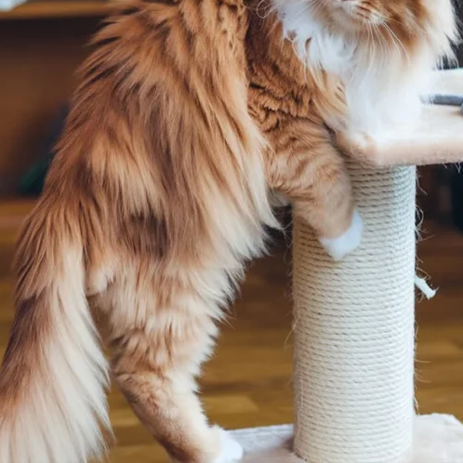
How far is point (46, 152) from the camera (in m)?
3.330
